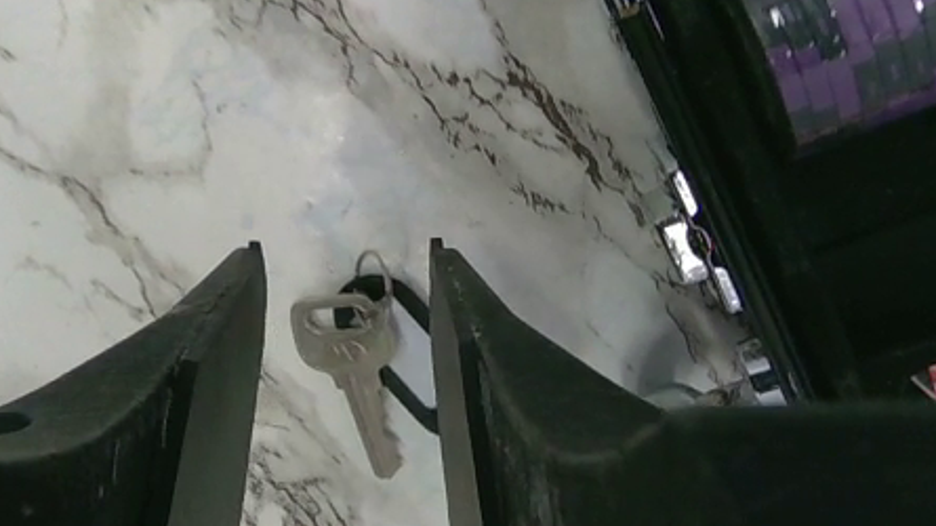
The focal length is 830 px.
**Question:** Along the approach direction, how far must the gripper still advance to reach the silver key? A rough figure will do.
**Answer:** about 10 millimeters

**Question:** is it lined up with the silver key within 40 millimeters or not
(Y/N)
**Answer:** N

